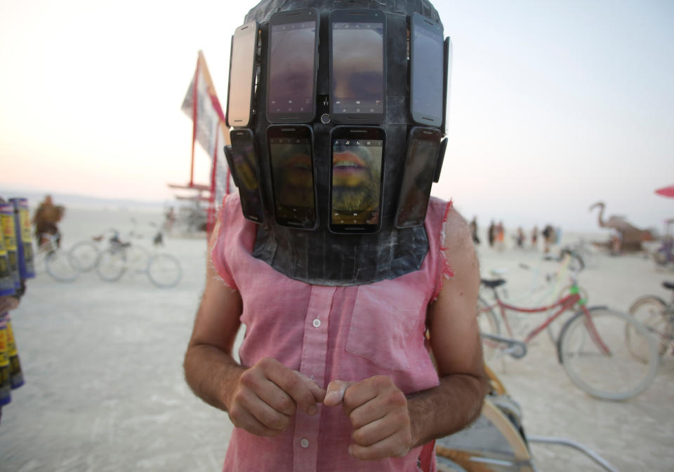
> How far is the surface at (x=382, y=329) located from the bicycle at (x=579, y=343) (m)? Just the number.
3.075
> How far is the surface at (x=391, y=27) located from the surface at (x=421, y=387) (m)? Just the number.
0.932
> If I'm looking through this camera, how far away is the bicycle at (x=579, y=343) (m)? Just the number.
3.558
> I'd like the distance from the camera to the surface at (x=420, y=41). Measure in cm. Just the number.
111.7
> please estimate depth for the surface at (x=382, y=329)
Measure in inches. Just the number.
45.2
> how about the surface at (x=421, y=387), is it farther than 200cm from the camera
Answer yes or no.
no
